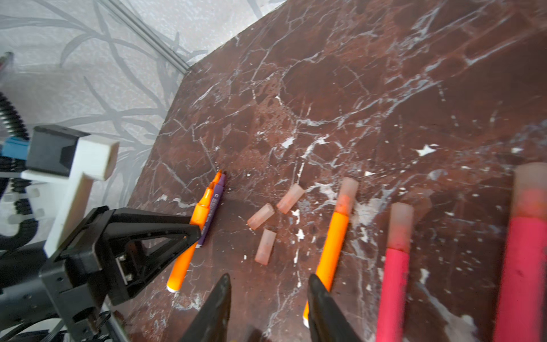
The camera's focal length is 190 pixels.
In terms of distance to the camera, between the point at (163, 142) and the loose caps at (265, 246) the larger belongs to the point at (163, 142).
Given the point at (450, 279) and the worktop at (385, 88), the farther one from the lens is the worktop at (385, 88).
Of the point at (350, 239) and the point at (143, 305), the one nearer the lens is the point at (350, 239).
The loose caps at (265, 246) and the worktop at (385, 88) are 0.219 meters apart.
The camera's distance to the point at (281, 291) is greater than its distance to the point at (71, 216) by 0.055 meters.
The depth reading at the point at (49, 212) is 0.152 meters.
